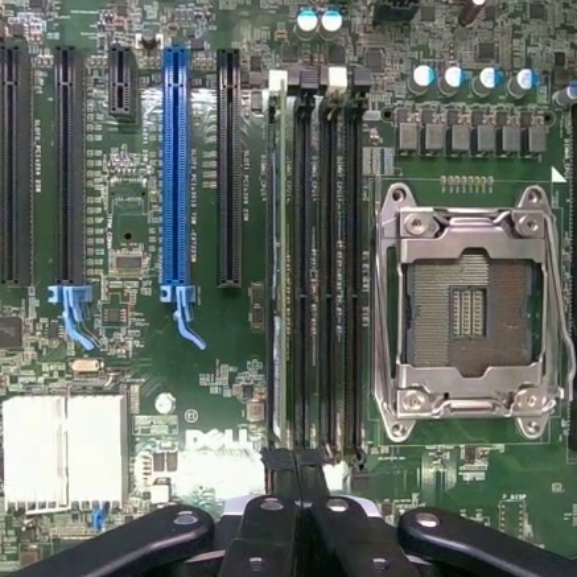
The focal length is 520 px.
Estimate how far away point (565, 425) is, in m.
0.213
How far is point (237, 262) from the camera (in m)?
0.204
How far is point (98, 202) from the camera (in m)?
0.204
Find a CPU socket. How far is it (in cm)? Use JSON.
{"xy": [474, 343], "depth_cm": 20.8}
